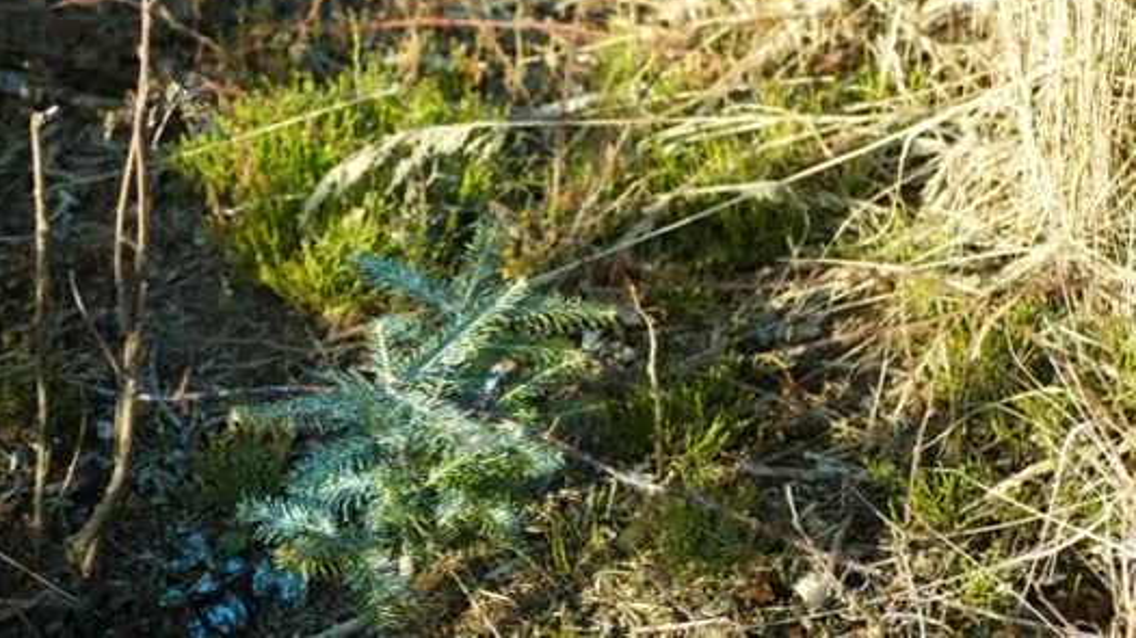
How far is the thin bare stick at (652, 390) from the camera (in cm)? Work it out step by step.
Endpoints: (633, 282), (662, 475)
Actual size ~ 32.6 cm
Size in pixels = sqrt((662 - 633)**2 + (475 - 282)**2) = 195 px
Focal length ~ 1800 px
Distance from the camera = focal length * actual size / size in pixels = 1800 * 32.6 / 195 = 300.9 cm
